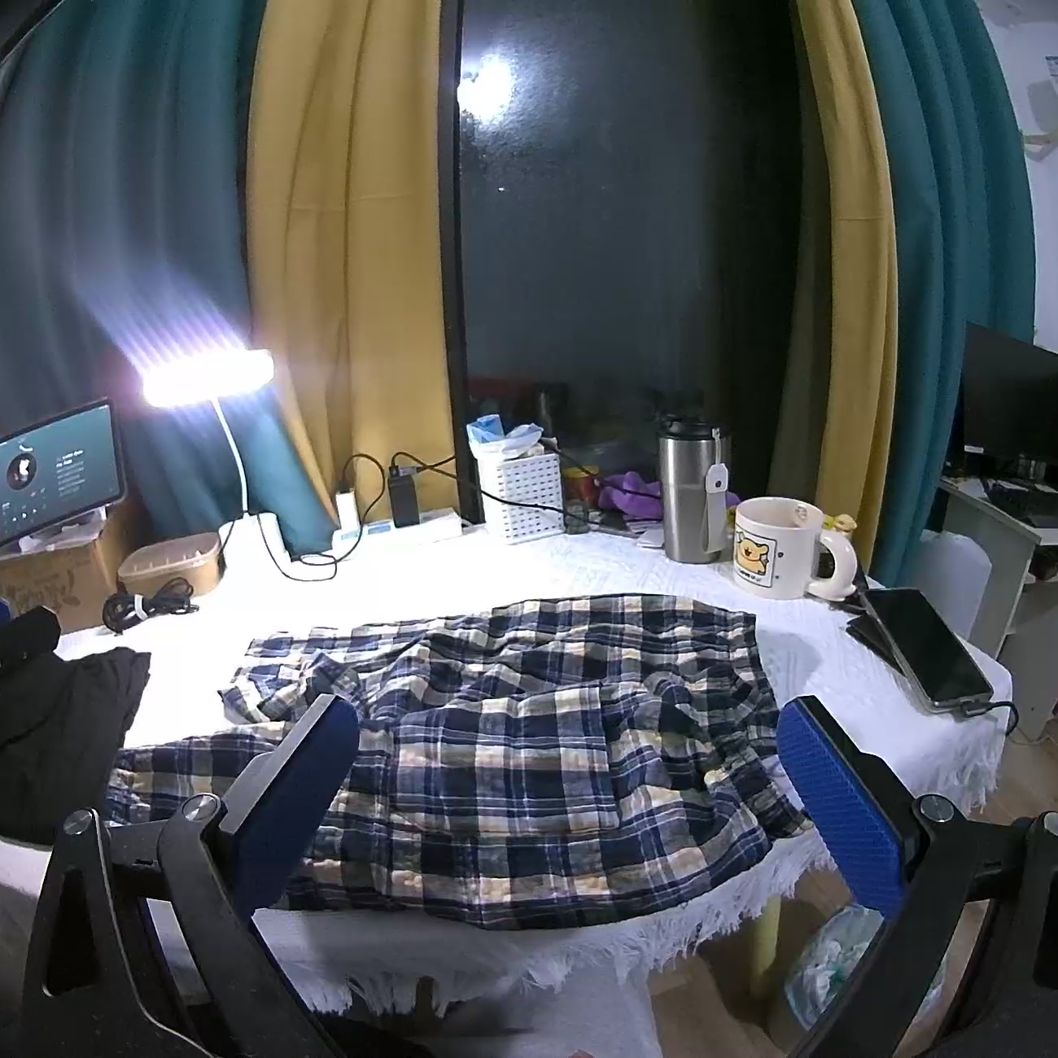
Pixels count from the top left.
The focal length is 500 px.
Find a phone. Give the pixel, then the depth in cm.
(927, 642), 36.0 centimeters

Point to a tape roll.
Not visible.

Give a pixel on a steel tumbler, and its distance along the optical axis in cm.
(687, 496), 54.7 centimeters

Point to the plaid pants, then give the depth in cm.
(524, 732), 29.1 centimeters

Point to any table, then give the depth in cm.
(427, 587), 57.6 centimeters

